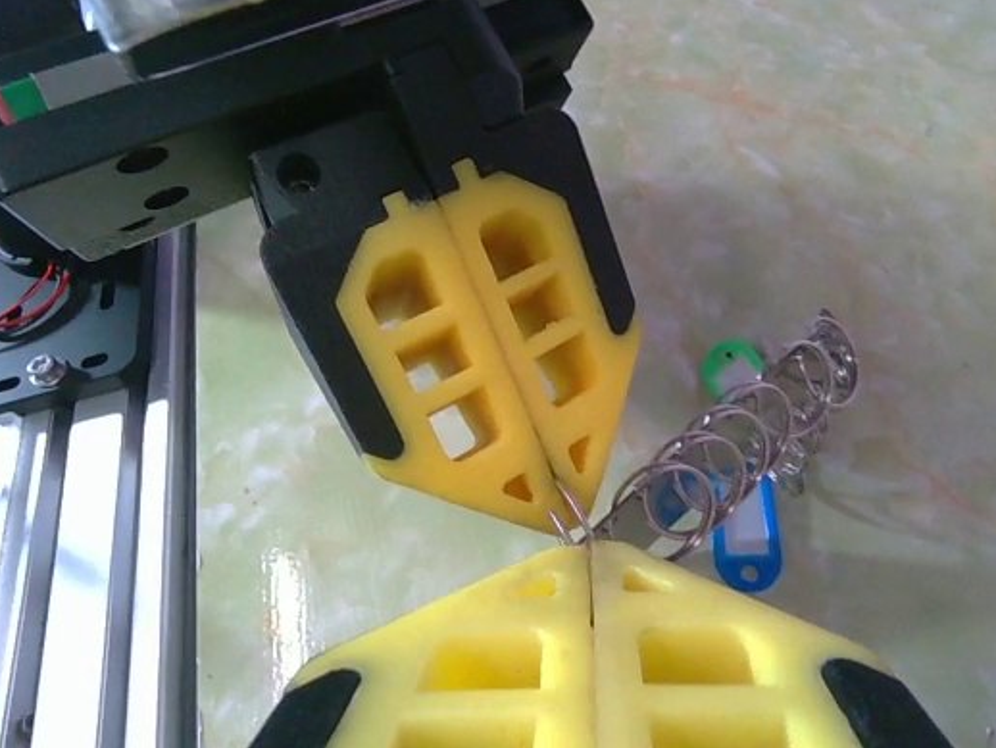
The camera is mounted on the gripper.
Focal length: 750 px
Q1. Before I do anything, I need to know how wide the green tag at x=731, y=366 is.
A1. around 2.3 centimeters

